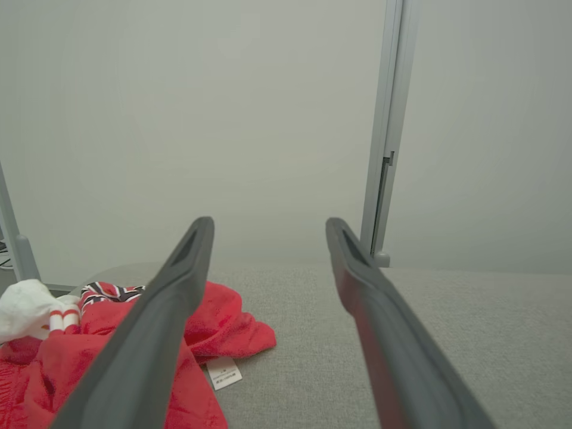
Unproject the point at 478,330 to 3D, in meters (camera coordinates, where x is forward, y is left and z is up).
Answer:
(0.326, -0.214, -0.130)

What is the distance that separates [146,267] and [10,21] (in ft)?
2.250

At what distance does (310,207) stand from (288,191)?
0.069 meters

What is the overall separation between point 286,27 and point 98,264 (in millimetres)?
812

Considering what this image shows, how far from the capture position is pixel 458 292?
0.402 meters

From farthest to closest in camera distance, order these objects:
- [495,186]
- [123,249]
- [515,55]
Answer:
1. [123,249]
2. [495,186]
3. [515,55]

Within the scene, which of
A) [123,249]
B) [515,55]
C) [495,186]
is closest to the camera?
[515,55]

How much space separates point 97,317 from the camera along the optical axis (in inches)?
7.73

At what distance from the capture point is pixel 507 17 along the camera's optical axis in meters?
0.566

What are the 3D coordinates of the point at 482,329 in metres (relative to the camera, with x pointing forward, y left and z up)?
(0.330, -0.221, -0.129)

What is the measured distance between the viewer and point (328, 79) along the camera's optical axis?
2.038 feet

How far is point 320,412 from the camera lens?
0.790 ft

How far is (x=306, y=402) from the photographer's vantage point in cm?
24.8

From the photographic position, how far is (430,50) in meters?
0.599

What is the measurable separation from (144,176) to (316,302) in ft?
1.877

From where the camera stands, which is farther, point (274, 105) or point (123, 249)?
point (123, 249)

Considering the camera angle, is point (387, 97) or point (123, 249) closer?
point (387, 97)

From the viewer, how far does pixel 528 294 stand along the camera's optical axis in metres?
0.399

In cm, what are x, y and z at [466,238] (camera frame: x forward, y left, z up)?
(74.7, -45.9, -6.0)

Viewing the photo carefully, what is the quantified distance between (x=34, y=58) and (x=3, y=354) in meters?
0.734

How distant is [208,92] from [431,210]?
603 mm

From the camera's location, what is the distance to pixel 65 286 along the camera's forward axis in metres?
0.876
